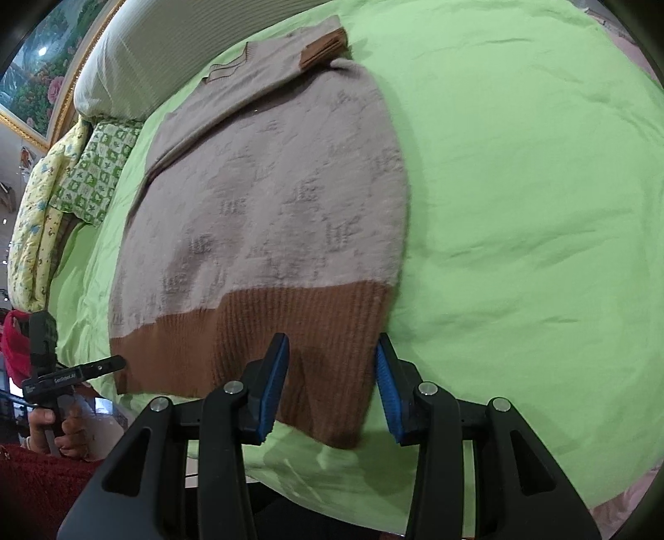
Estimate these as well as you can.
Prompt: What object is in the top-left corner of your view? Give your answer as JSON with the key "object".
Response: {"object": "framed picture"}

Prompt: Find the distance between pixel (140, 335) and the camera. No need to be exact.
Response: 24 cm.

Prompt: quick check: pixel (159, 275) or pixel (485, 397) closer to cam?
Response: Pixel (485, 397).

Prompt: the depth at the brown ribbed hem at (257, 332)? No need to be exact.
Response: 16 cm.

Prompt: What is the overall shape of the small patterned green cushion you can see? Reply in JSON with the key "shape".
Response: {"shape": "square"}

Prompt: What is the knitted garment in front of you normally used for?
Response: Wearing to keep warm

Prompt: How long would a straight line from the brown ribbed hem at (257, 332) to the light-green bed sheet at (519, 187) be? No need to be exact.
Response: 19 cm.

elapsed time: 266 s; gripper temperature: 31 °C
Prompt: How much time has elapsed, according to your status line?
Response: 266 s

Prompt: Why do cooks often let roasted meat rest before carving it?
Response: Resting helps the meat hold on to its juices when it is cut.

